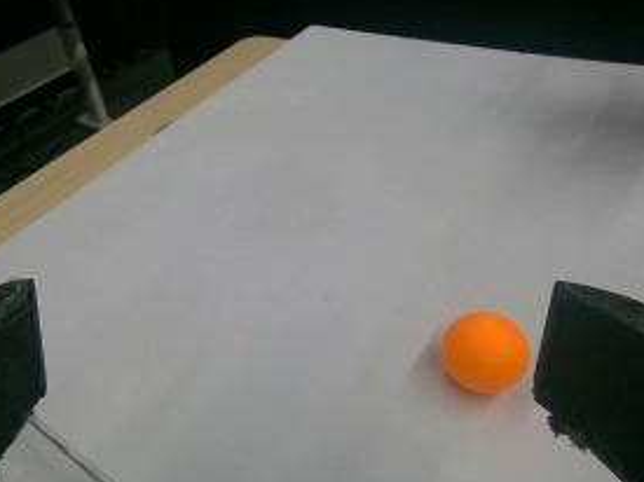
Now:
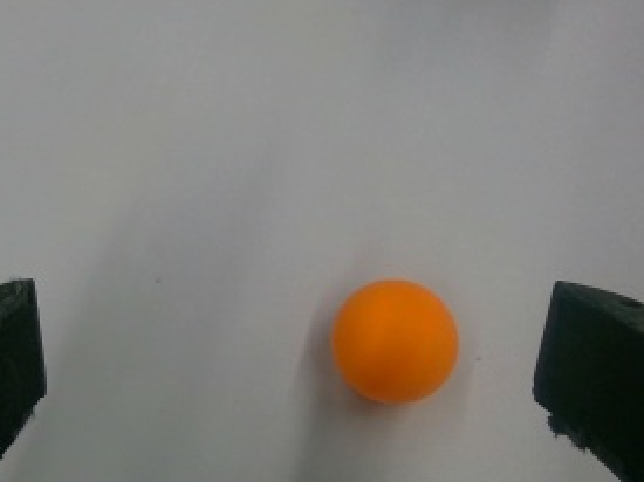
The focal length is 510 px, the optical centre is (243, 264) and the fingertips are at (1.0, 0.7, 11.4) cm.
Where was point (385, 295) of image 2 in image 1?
[478, 318]
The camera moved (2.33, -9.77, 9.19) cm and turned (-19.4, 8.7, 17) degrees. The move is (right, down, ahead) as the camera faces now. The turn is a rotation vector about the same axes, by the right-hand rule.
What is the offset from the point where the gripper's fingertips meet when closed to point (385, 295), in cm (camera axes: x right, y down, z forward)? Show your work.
Match in image 1: (478, 318)
Lens distortion: small
Corrected for the turn = (478, 318) rotated by (19.4, -8.7, -17) degrees = (378, 87)
Disparity in y = 87 − 295 = -208 px
Pixels from centre = 87 − 264 = -177 px
Depth = (focal length × move down − pixels from centre × move ahead) ÷ disparity = (510 × (-9.77) − (-177) × 9.19) ÷ (-208) = (-4982.7 − (-1626.63)) ÷ (-208) = -3356.07 ÷ (-208) = 16.1 cm
Right of the camera = (x − centre x) × depth ÷ focal length = (385 − 243) × 16.1 ÷ 510 = 4.5 cm
Down from the camera = (y − centre y) × depth ÷ focal length = (295 − 264) × 16.1 ÷ 510 = 1.0 cm
Offset = (right, down, depth) − fingertips = (4.5, 1.0, 16.1) − (1.0, 0.7, 11.4) = (3.5, 0.3, 4.7) cm
Would the fingertips close on that exact spot? no
